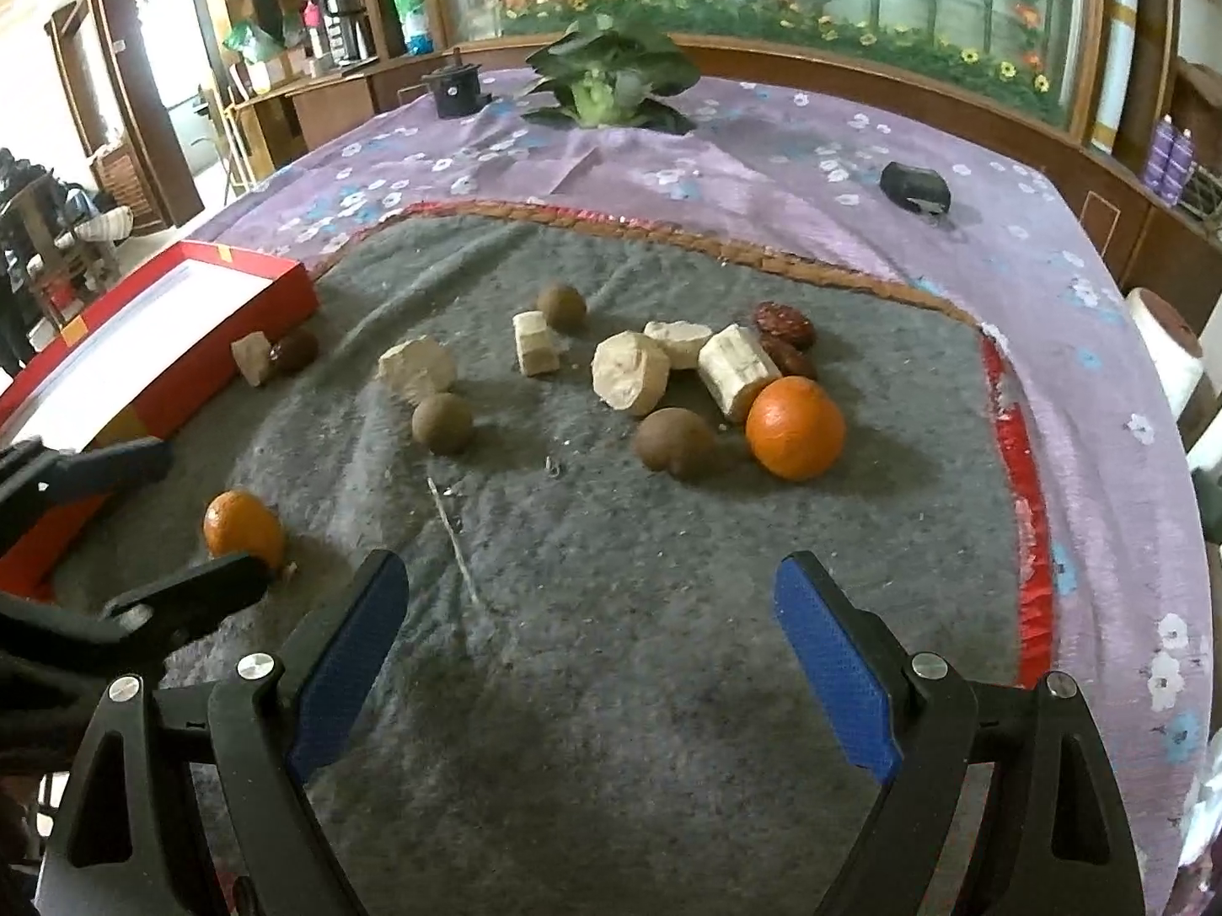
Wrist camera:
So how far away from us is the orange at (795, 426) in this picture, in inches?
6.2
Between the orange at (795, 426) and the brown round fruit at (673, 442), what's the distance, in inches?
1.6
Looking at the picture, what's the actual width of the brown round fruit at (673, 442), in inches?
1.0
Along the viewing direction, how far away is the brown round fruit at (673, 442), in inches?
6.6
